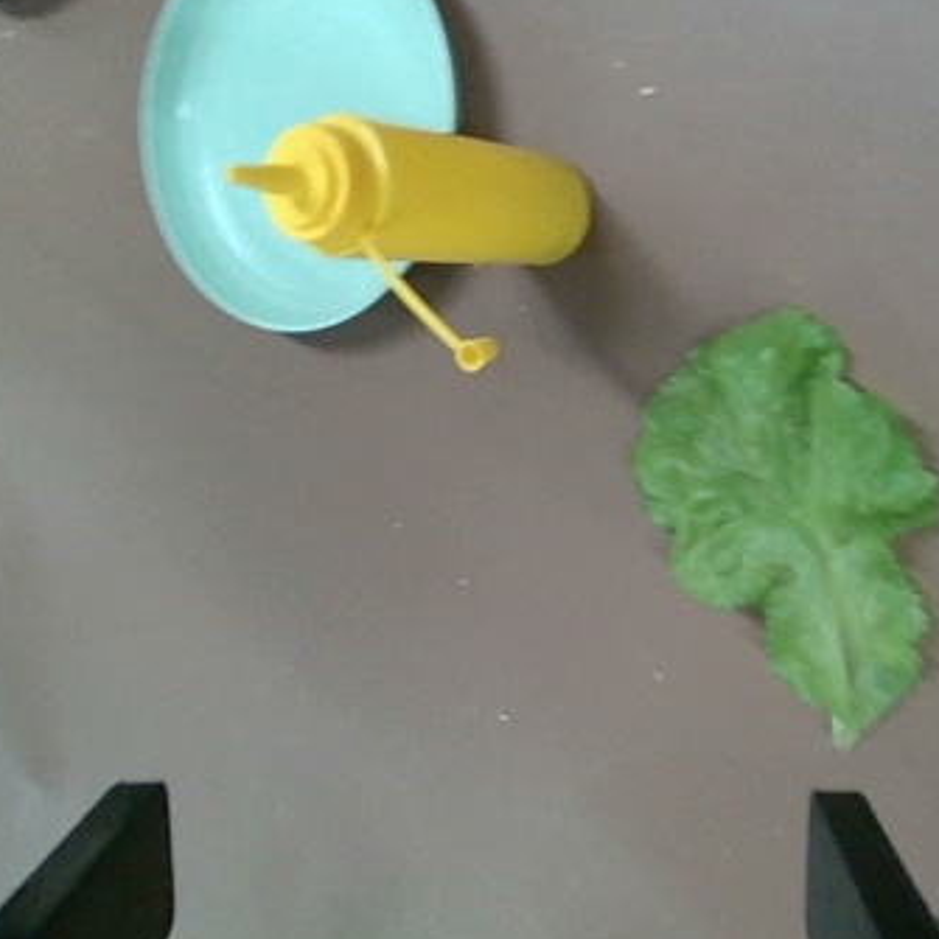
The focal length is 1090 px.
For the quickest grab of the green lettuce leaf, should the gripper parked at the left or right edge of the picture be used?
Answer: Right
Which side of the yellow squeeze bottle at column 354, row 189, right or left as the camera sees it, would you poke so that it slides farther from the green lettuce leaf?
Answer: Right
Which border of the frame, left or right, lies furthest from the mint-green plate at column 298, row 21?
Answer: Right
